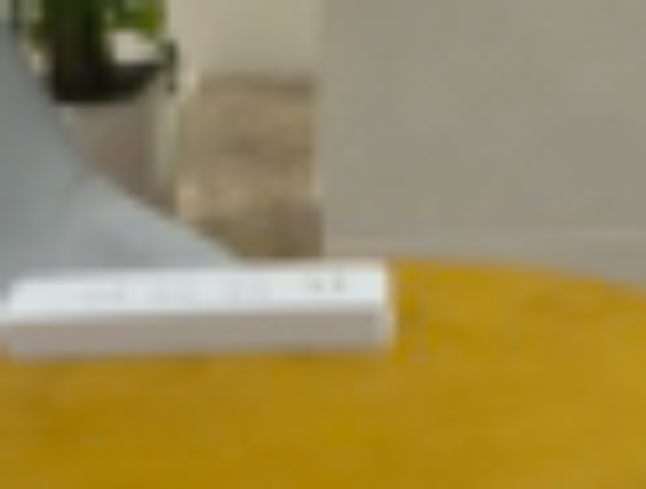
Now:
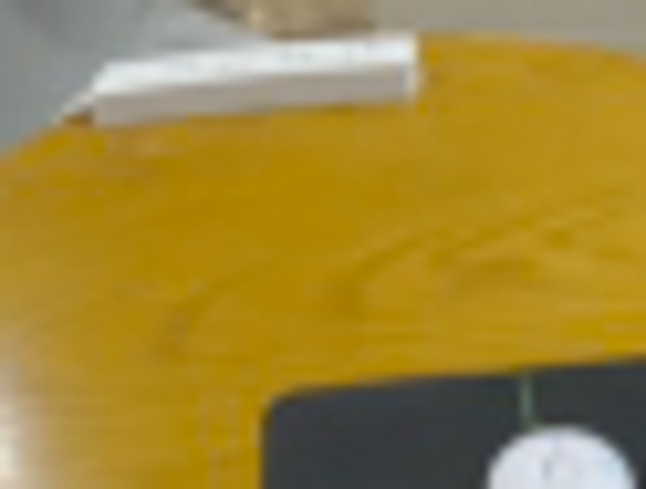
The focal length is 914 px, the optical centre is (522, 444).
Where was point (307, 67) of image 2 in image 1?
[259, 303]
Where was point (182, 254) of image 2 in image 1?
out of view
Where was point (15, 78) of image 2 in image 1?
out of view
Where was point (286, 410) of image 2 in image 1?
out of view
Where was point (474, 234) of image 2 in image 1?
out of view
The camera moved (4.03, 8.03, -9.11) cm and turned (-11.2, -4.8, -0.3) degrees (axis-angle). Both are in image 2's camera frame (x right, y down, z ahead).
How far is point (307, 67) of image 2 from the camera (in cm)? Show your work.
Match in image 1: (259, 303)
Lens distortion: too large to triangulate
Depth by eye ≈ 56.7 cm
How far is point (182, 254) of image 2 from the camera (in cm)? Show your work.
Match in image 1: out of view, so can't triangulate
Depth by eye ≈ 48.7 cm
